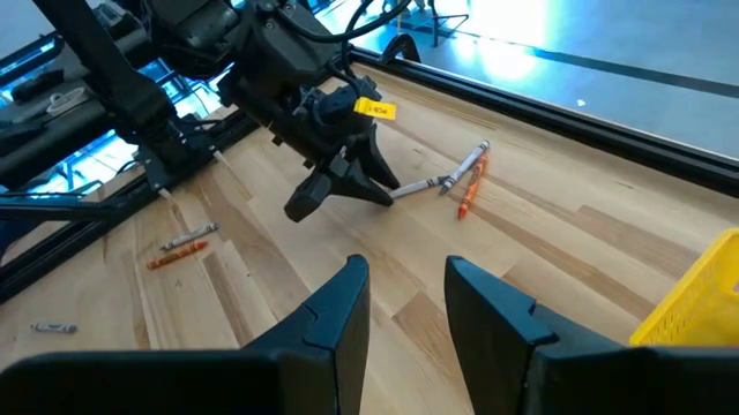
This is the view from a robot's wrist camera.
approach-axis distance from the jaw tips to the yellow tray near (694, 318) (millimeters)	113
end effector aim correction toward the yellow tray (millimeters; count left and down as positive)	[-204, 103]
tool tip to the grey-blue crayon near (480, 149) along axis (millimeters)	342
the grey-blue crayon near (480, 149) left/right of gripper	right
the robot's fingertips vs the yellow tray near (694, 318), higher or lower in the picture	higher
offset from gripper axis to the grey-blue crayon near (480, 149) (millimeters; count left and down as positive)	[-111, 35]
